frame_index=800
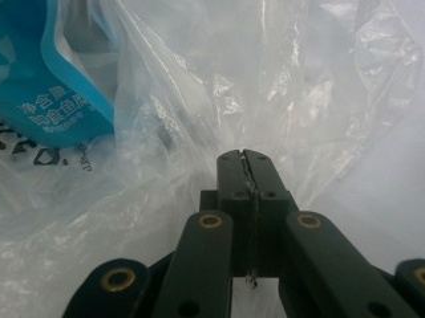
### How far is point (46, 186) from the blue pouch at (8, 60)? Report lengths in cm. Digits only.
5.4

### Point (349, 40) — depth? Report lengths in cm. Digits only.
14.3

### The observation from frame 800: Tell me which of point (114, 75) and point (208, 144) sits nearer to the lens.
point (208, 144)

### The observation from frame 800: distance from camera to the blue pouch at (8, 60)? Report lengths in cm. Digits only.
8.8

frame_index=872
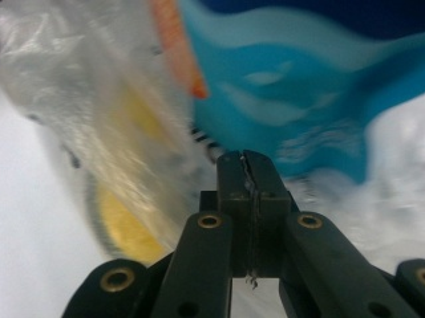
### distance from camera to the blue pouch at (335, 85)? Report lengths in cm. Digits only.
8.1

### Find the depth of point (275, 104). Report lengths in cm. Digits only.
9.3

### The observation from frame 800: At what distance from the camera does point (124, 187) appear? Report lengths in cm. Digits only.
9.8

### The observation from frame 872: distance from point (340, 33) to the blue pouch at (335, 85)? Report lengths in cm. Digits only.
1.7

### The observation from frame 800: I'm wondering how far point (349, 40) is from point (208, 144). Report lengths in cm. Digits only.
9.5

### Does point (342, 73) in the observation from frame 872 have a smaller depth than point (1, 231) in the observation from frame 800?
yes

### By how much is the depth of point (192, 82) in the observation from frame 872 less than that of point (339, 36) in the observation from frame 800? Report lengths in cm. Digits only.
2.5

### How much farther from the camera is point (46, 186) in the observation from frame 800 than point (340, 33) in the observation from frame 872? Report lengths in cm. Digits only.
5.5

